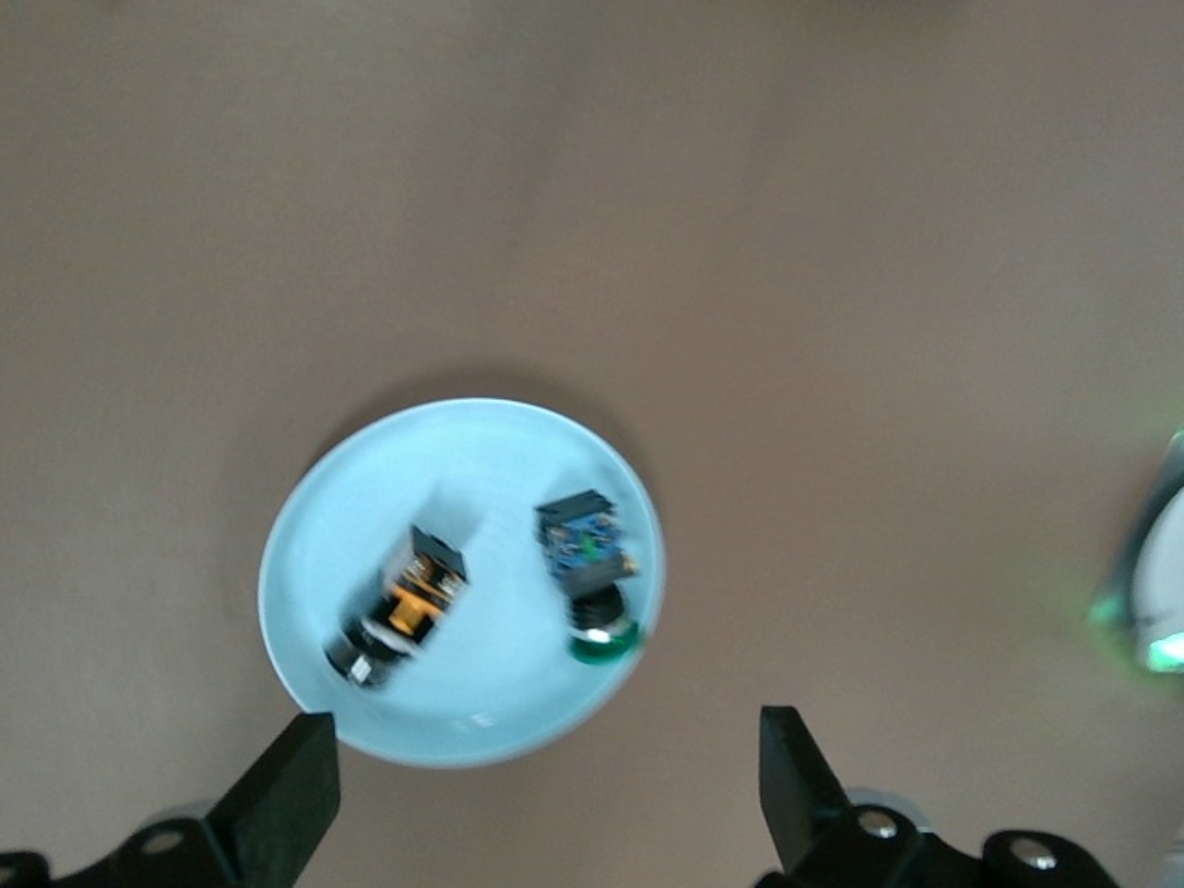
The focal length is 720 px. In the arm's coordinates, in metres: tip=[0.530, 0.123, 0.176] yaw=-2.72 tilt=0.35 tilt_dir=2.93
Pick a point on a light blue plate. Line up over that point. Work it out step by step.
Light blue plate: at (463, 470)
Spot straight below the gripper: (464, 478)
Error right in the image ≈ 0.001 m
Error up in the image ≈ 0.004 m
Image right, in the arm's axes = (cos(yaw), sin(yaw)) = (cos(-2.72), sin(-2.72)) = (-0.912, -0.409)
Image up, in the arm's axes = (-sin(yaw), cos(yaw)) = (0.409, -0.912)
Move = error right × image right + error up × image up = 0.001 × (-0.912, -0.409) + 0.004 × (0.409, -0.912) = (0.001, -0.004) m
New position = tip + move = (0.530, 0.123) + (0.001, -0.004) = (0.531, 0.119) m
Distance to move = √(0.001² + (-0.004)²) = 0.004 m
Already lined up (within 0.02 m)? 0.004 < 0.02, so yes
